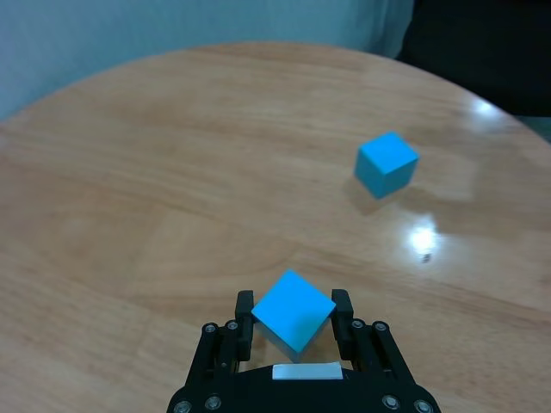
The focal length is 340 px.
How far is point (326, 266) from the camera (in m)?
0.225
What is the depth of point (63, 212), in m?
0.272
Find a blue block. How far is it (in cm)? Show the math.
Pixel: (385, 161)
Edges: (363, 184), (406, 143)
Size in the image = sqrt((406 - 363)^2 + (184 - 143)^2) = 59 px
Physical size: about 4.1 cm
Distance from the camera = focal length * physical size / size in the image = 340 * 4.1 / 59 = 23.6 cm
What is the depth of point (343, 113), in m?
0.301
